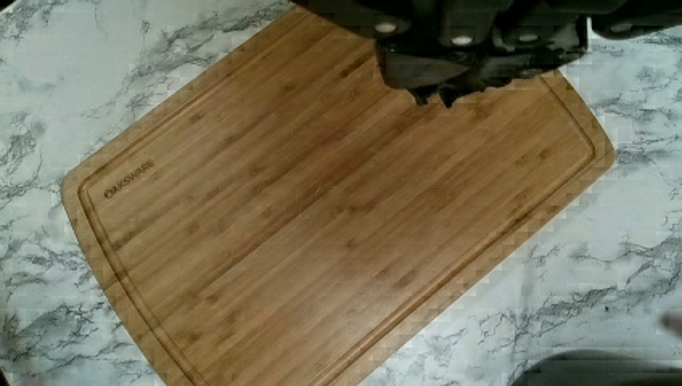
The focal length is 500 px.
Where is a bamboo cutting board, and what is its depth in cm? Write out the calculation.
Position in the image: (322, 217)
Edge pixels: (231, 52), (431, 318)
Size in pixels = √((431 - 231)² + (318 - 52)²) = 333 px
Physical size ≈ 29.4 cm
Distance = focal length × physical size / size in pixels = 500 × 29.4 / 333 = 44.1 cm
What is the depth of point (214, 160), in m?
0.436
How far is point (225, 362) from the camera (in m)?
0.402
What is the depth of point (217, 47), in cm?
47.4
